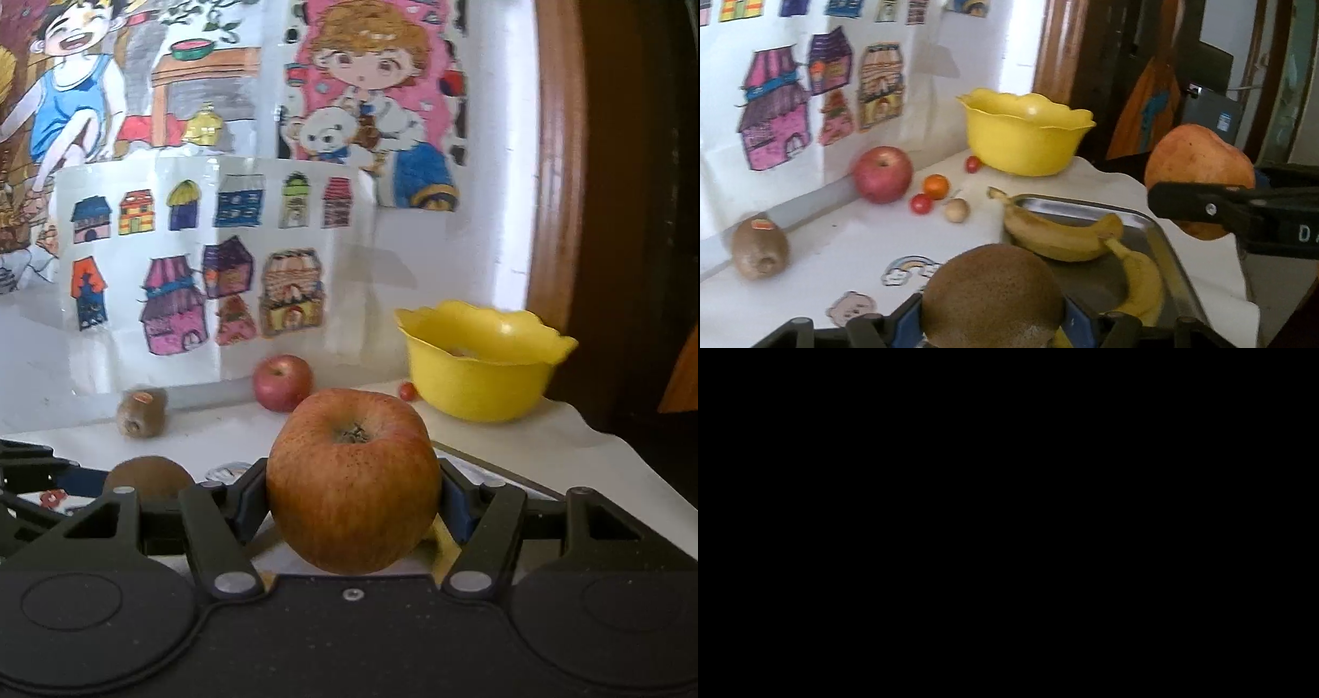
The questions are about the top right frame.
Could a parallel gripper set to 110 mm close around the red apple at (882, 175)? Return a boolean. True
What is the distance between the camera and the red apple at (882, 175) (millimeters)? Use a full sentence. The distance from the camera to the red apple at (882, 175) is 340 mm.
From where this photo was taken, how far away is the table at (821, 264) (millimeters)? Use a full sentence. From where the picture was taken, the table at (821, 264) is about 266 mm away.
